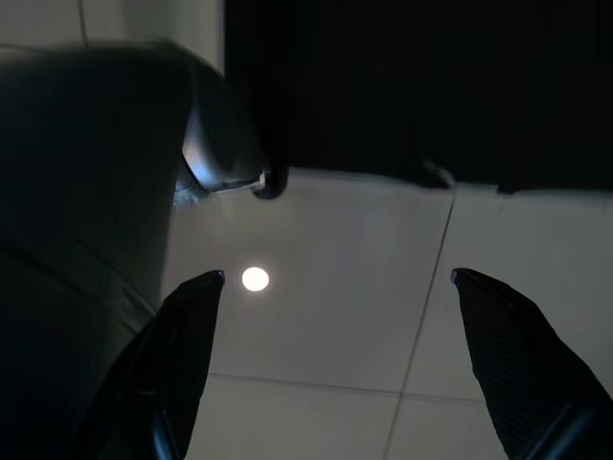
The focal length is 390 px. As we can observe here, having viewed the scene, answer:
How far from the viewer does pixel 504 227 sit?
26.54 inches

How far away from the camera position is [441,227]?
2.219 feet

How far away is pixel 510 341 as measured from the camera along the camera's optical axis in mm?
86

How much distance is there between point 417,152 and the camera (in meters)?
0.630

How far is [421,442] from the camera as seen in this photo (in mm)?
840

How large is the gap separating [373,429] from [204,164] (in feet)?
2.582

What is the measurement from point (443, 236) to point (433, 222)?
0.033 metres

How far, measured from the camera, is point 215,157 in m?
0.257

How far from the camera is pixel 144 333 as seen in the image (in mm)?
80

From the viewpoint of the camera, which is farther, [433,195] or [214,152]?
[433,195]

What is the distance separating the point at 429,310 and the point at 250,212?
38.0 cm

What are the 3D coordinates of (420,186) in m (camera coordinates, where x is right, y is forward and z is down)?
(0.190, 0.654, -0.063)

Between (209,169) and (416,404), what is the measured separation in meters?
0.747

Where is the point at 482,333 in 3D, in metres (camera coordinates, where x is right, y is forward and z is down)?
(0.045, 0.100, 0.028)

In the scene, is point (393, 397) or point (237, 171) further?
point (393, 397)

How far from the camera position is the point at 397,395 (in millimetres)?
802

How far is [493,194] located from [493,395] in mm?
627

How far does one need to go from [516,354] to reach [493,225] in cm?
65.3

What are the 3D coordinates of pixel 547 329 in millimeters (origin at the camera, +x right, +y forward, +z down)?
(52, 83, 23)

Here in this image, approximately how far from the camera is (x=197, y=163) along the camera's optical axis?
249 millimetres
